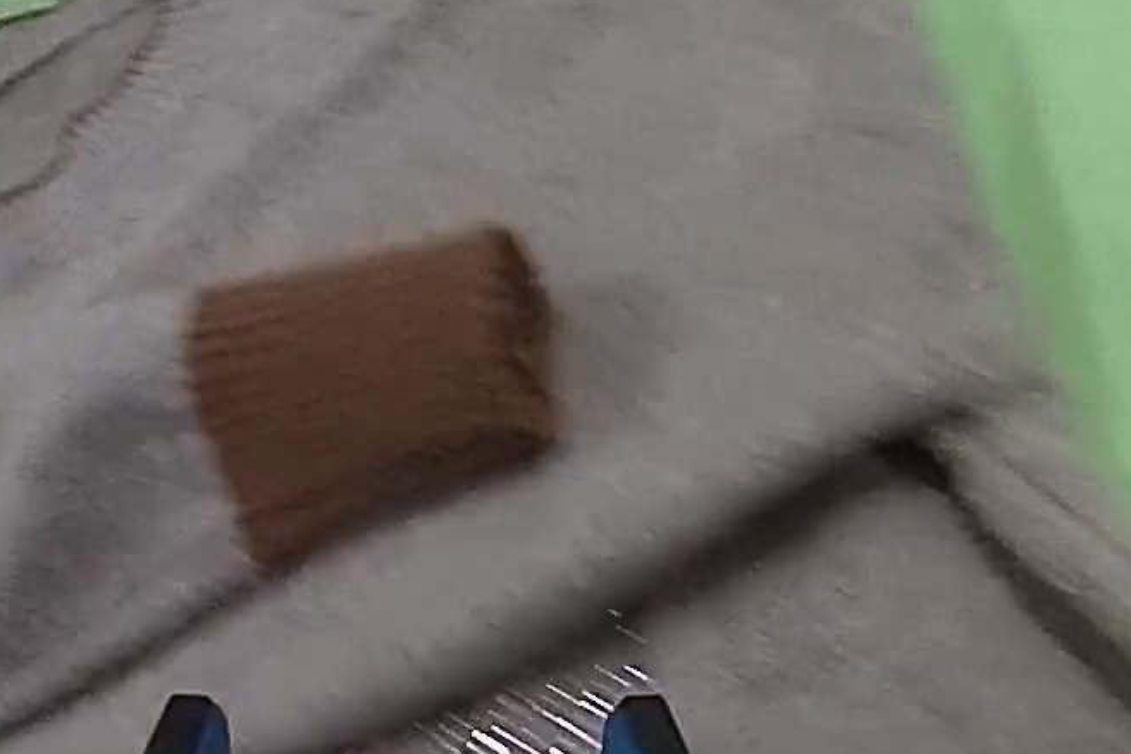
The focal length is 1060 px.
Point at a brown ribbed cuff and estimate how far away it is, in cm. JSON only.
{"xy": [369, 383], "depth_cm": 17.7}
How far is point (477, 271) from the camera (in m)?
0.172
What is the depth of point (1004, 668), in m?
0.130
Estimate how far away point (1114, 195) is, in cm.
13.8
